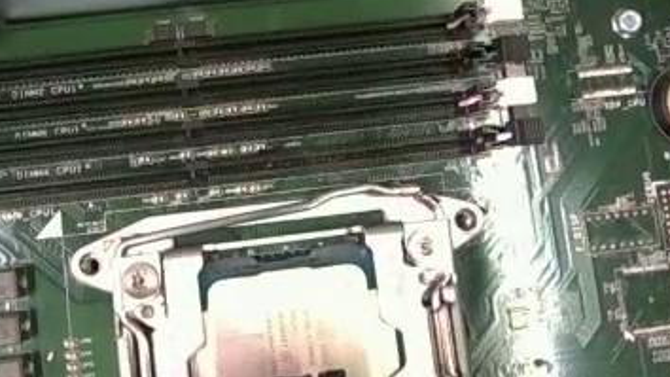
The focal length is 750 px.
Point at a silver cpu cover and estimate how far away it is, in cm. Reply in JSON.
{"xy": [231, 296], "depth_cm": 17.7}
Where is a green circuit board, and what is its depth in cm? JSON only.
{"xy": [636, 252], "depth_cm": 19.2}
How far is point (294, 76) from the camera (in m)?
0.192
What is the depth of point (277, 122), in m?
0.190
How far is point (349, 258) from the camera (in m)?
0.182
